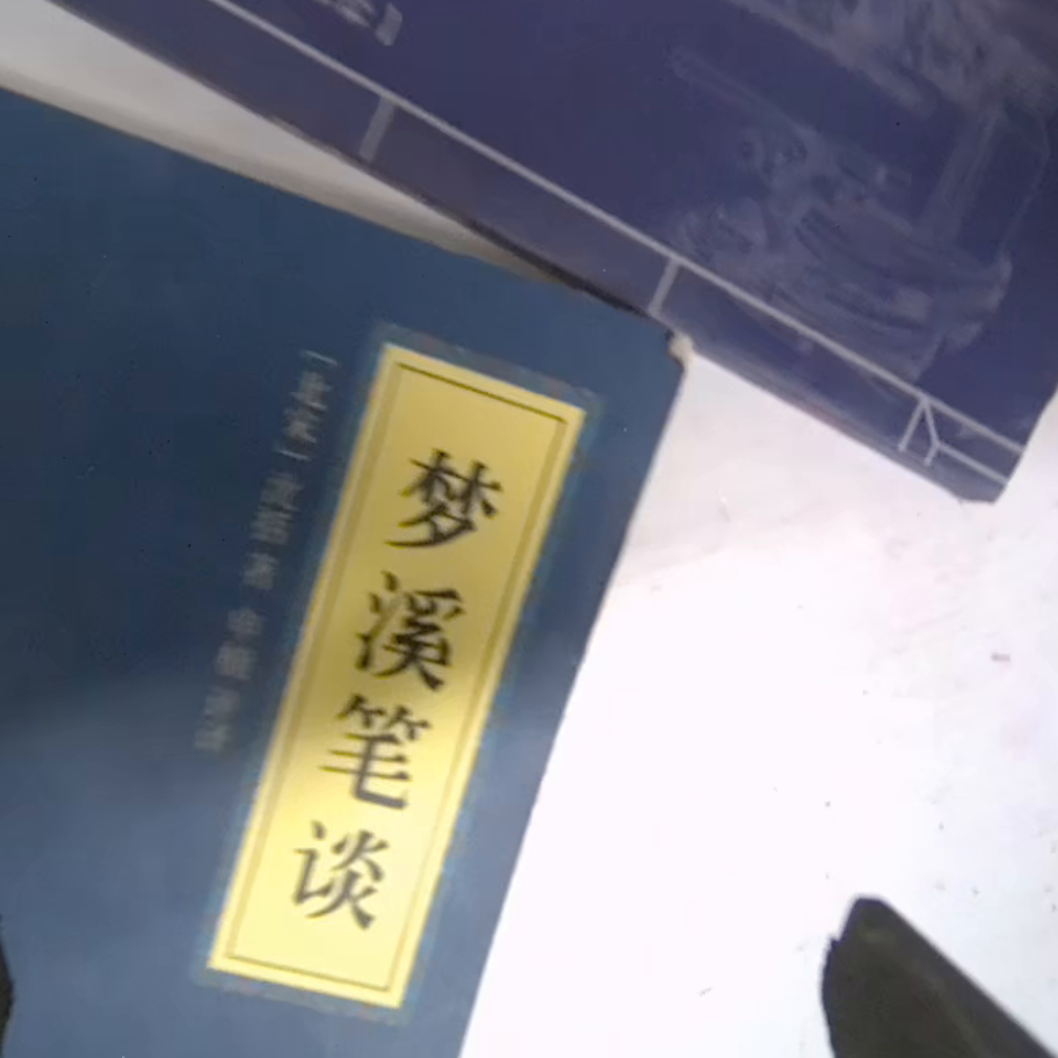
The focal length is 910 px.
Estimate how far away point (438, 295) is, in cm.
13.3
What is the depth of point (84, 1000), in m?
0.139
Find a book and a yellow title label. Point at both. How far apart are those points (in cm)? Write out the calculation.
Book: at (149, 494), depth ≈ 13.1 cm
Yellow title label: at (465, 442), depth ≈ 13.6 cm
Gap across the image ≈ 4.6 cm
Depth gap = 13.6 − 13.1 = 0.5 cm
Distance = √(gap across the image² + depth gap²) = √(4.6² + 0.5²) = 4.6 cm
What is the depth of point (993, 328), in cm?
14.5
